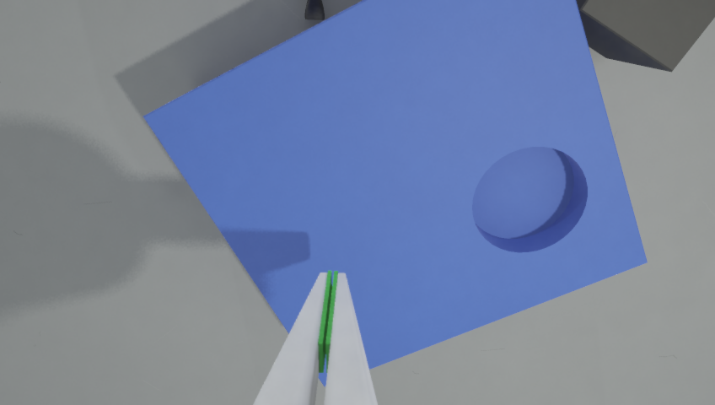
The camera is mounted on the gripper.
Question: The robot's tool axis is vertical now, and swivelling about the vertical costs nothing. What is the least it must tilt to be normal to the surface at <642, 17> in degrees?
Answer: 0

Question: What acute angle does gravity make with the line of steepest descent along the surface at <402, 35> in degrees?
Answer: 90

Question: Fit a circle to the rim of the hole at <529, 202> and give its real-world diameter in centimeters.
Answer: 4.3

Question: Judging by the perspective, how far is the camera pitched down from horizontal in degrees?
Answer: 67

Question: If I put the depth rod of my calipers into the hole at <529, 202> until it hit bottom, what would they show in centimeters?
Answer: 1.2

